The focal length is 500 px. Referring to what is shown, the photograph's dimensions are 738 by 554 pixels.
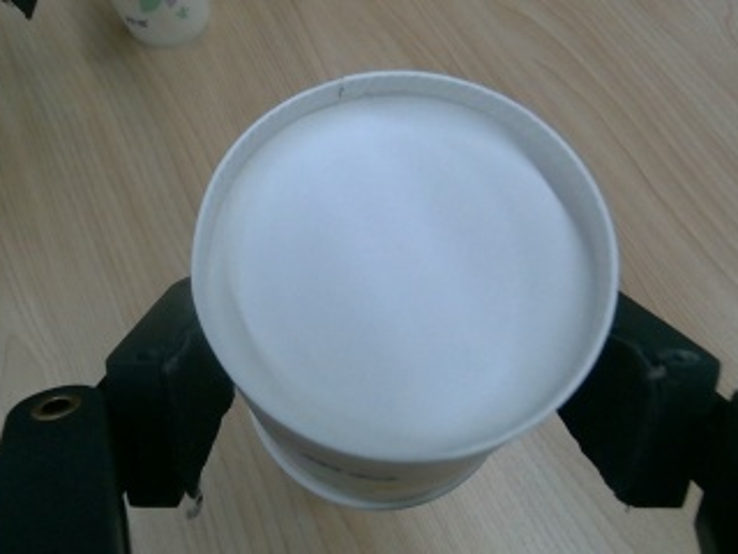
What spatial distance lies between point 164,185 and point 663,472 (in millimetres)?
265

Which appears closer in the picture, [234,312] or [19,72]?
[234,312]

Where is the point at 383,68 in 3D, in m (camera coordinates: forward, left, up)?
(0.306, -0.009, 0.127)

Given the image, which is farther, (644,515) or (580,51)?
(580,51)

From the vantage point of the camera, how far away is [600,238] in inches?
2.96

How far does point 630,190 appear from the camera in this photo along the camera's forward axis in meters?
0.277

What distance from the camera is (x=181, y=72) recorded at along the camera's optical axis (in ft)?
0.992

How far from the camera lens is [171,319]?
0.253 ft

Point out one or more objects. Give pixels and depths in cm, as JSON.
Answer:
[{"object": "top cup", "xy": [407, 278], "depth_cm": 7.5}]

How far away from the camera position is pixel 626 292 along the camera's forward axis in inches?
10.07

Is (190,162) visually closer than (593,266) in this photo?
No

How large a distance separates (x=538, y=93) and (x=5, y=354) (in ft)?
1.056

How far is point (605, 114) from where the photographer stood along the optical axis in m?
0.295

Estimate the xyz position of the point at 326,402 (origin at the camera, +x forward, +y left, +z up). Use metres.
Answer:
(0.067, 0.006, -0.017)

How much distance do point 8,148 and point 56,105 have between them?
3.8cm

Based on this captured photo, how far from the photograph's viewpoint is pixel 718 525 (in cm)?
6.7

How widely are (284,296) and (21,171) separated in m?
0.282

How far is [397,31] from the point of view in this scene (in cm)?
31.7
